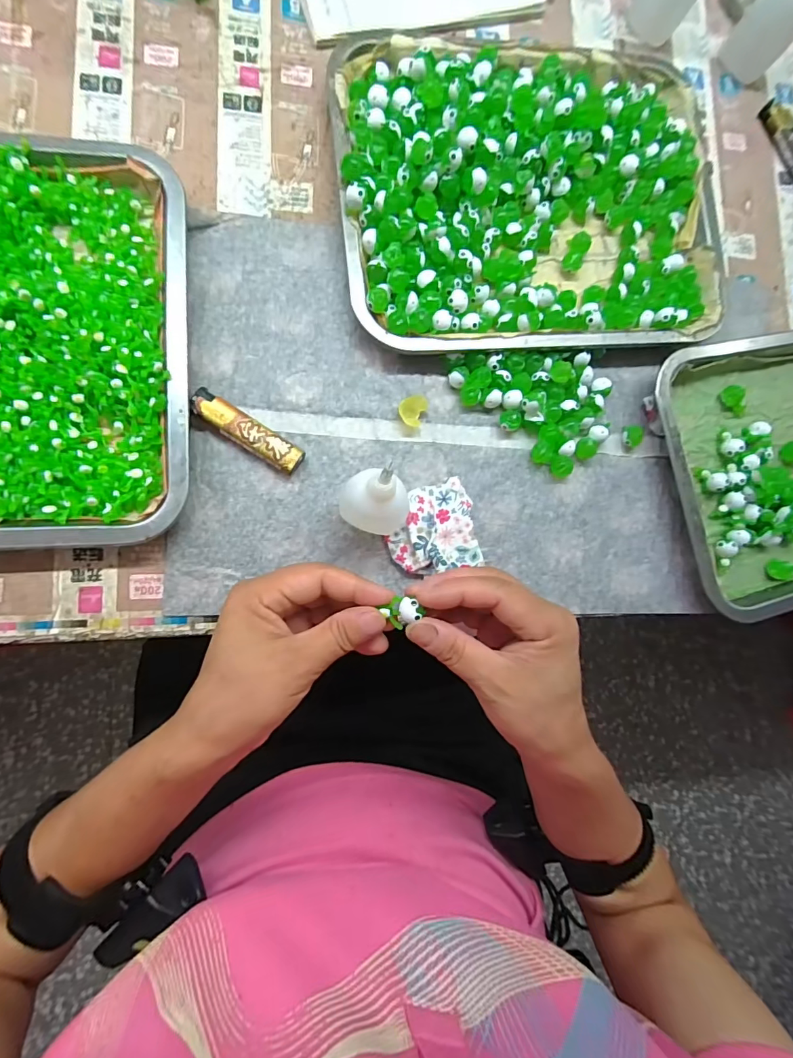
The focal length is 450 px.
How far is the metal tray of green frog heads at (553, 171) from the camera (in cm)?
34.1
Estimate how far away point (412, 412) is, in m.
0.321
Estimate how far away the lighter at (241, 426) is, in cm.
30.2
